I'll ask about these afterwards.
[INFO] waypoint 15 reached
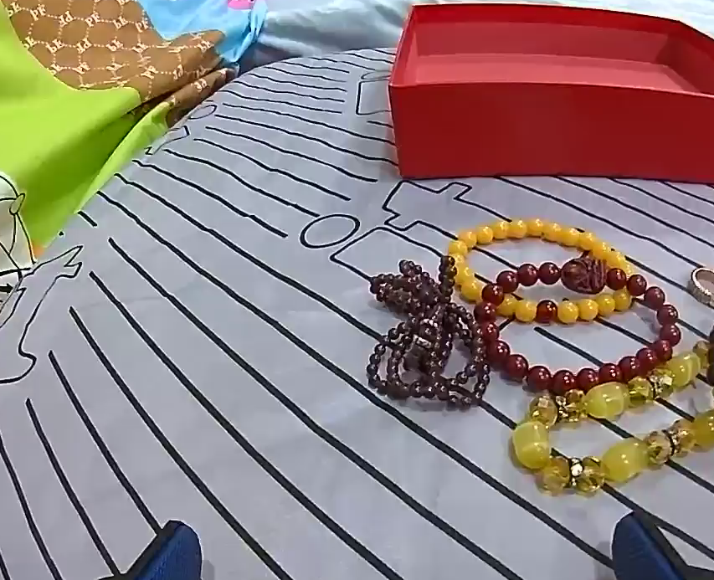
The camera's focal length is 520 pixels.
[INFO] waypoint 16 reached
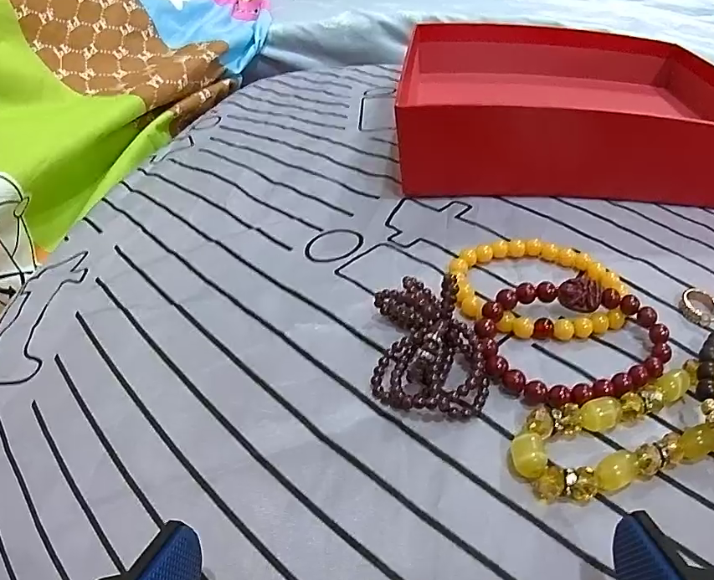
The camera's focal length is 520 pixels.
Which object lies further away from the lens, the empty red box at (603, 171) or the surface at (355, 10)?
Looking at the empty red box at (603, 171) and the surface at (355, 10), the one further back is the surface at (355, 10).
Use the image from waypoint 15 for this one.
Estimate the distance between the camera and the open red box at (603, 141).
The open red box at (603, 141) lies at roughly 8.6 inches from the camera.
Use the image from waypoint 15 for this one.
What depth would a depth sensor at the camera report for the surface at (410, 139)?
The scene depth at the surface at (410, 139) is 9.3 inches.
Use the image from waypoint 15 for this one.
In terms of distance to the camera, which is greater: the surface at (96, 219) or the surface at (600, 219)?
Of the surface at (96, 219) and the surface at (600, 219), the more remote from the camera is the surface at (96, 219).
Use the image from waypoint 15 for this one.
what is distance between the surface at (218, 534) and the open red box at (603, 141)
Straight-line distance, the surface at (218, 534) to the open red box at (603, 141): 9.0 inches.
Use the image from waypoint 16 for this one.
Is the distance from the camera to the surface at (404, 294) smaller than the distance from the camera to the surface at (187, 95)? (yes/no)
yes
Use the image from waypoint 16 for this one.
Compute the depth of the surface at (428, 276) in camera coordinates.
Relative to the camera, the surface at (428, 276) sits at a depth of 8.1 inches.
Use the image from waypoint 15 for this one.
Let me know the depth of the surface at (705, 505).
The photo places the surface at (705, 505) at a depth of 4.2 inches.
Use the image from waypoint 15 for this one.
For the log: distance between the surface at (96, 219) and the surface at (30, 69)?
The real-world distance between the surface at (96, 219) and the surface at (30, 69) is approximately 7.9 inches.
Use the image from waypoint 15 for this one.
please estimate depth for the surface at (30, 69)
The distance between the camera and the surface at (30, 69) comes out to 13.4 inches.
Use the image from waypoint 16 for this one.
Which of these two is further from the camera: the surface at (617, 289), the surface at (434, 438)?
Of the surface at (617, 289) and the surface at (434, 438), the one with the larger depth is the surface at (617, 289).
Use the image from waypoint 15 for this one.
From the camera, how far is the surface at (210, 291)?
The surface at (210, 291) lies at roughly 8.1 inches from the camera.
